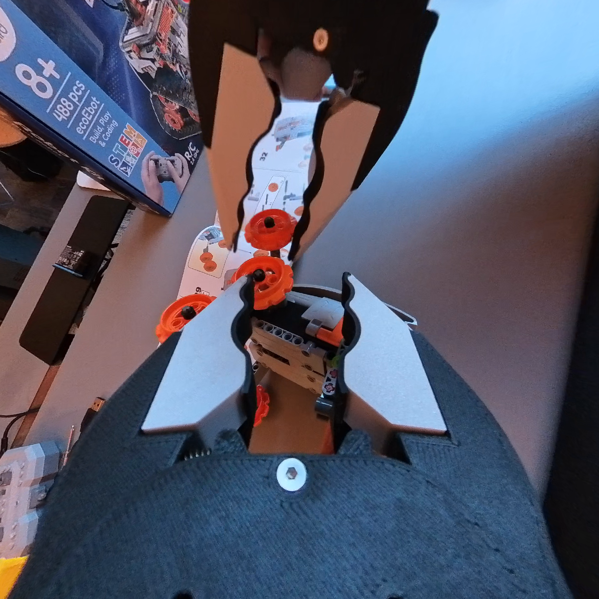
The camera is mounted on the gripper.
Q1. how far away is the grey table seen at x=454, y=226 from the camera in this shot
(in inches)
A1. 8.7 in

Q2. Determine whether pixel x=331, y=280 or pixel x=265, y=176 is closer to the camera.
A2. pixel x=331, y=280

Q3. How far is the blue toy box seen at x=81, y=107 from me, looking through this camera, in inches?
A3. 8.9 in

